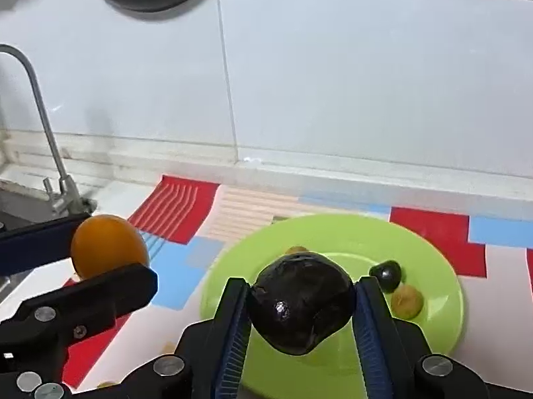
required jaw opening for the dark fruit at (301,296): 3.0 cm
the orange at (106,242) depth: 13.5 cm
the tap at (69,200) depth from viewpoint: 48.5 cm
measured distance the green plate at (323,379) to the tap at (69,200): 40.8 cm
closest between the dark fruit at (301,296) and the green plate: the dark fruit
